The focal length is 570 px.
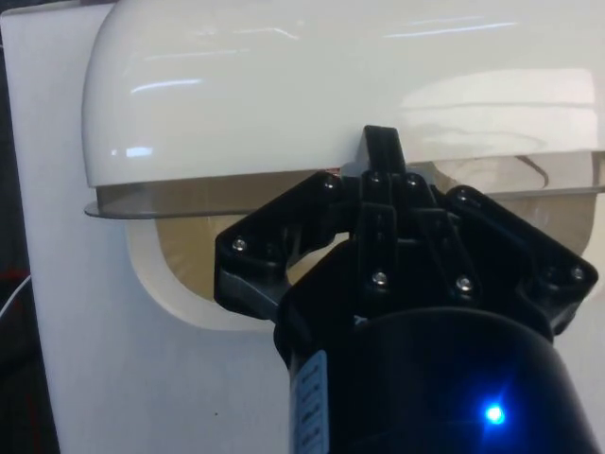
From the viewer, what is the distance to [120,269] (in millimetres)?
583

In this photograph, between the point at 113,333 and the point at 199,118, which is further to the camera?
the point at 113,333

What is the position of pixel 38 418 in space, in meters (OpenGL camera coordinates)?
(-0.774, -0.528, -1.689)

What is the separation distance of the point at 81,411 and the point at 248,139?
1.570 ft

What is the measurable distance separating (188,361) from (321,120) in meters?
0.404

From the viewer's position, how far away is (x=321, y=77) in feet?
0.820

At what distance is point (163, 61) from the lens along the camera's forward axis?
0.846 feet

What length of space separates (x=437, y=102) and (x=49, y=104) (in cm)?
44.0

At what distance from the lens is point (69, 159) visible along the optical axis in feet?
1.864

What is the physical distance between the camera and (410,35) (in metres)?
0.246

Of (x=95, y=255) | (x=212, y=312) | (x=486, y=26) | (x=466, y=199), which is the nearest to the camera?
(x=466, y=199)

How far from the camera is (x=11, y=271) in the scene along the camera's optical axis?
1.516 m

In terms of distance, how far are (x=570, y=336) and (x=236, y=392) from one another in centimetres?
32.6

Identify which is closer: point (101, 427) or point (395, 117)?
point (395, 117)

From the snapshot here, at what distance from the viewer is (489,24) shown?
0.244 meters

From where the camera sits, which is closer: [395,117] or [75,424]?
[395,117]

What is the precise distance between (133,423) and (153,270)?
0.865ft

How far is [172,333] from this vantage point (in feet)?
1.930

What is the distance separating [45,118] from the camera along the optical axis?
22.18 inches

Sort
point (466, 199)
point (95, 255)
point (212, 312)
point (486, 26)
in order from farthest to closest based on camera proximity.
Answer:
point (95, 255), point (212, 312), point (486, 26), point (466, 199)

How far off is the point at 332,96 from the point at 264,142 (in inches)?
1.42

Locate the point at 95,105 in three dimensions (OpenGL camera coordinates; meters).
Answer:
(-0.095, 0.060, -0.262)

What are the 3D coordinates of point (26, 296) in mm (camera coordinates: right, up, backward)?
(-684, -146, -1431)
